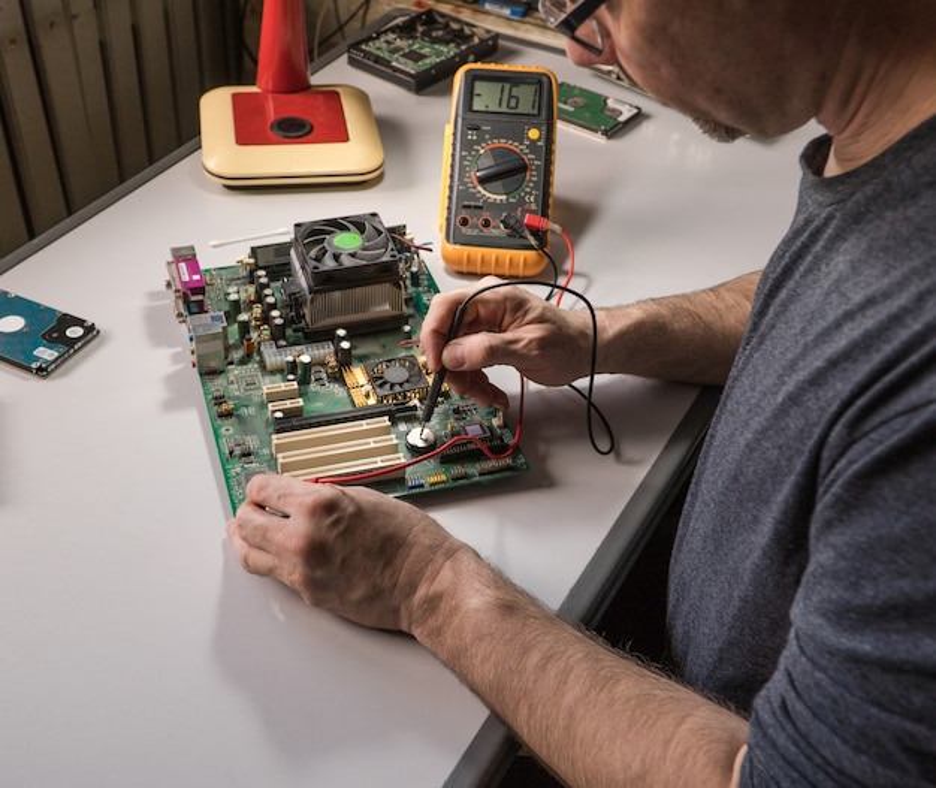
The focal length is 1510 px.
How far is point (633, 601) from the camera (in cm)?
118.7
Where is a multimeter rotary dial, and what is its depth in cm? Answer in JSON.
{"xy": [500, 169], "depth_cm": 122.7}
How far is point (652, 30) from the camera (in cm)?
85.1
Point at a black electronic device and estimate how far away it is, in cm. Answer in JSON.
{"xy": [498, 168], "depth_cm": 122.7}
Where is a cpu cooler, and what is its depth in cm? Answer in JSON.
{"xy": [346, 275], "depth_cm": 108.5}
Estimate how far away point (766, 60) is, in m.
0.835
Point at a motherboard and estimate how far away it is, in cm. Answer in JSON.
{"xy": [331, 364], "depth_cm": 108.5}
